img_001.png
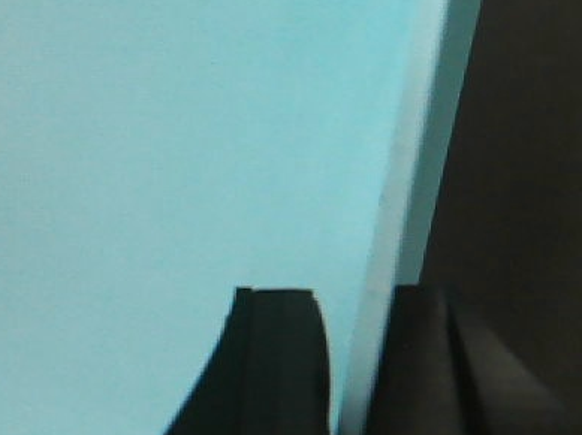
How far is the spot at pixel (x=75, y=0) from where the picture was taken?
23.2cm
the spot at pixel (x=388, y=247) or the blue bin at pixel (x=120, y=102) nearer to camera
the spot at pixel (x=388, y=247)
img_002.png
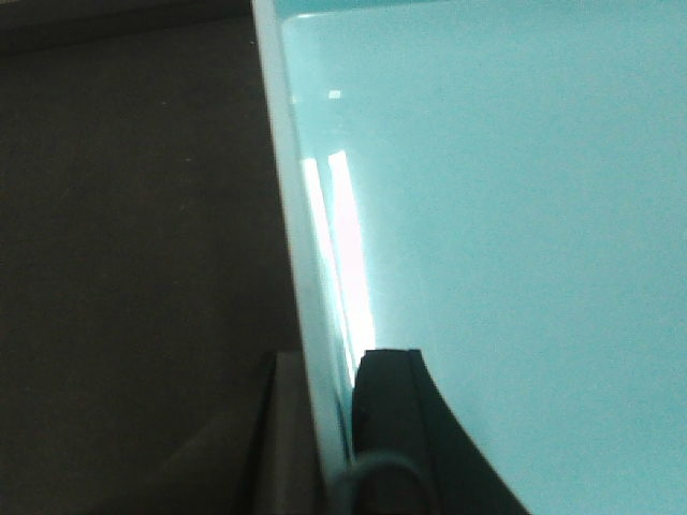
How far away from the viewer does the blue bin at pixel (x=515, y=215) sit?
20.2cm
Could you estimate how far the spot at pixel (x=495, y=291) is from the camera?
19.3cm
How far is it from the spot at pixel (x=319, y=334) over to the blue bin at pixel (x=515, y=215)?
9.9cm
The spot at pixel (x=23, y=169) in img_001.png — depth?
23.8cm
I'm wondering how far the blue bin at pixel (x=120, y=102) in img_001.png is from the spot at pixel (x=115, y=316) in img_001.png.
6.4cm
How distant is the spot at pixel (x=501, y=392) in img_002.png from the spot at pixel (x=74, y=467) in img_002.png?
40.8cm
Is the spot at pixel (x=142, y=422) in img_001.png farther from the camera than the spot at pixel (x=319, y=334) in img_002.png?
yes
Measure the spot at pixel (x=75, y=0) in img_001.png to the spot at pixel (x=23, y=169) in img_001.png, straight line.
5.6cm
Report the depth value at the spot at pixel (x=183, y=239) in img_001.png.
22.2cm
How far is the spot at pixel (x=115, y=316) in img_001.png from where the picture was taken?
22.9cm
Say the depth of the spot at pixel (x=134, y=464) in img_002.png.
45.5cm
